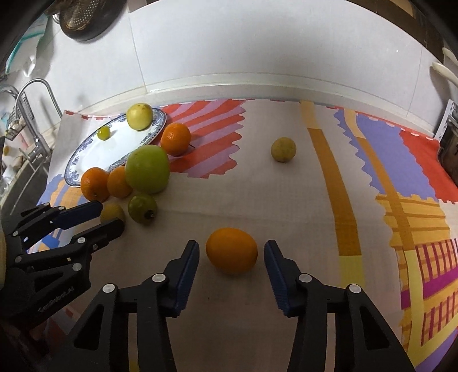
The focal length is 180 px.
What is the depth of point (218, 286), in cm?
11.4
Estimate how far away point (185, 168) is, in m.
0.194
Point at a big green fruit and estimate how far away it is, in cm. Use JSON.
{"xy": [146, 166], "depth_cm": 14.2}
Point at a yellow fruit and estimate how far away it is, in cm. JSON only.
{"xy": [231, 249], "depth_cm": 10.6}
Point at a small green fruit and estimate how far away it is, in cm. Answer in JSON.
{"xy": [142, 207], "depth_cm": 13.5}
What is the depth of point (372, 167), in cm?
17.7
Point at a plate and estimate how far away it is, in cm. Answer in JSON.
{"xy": [108, 154], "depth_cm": 23.5}
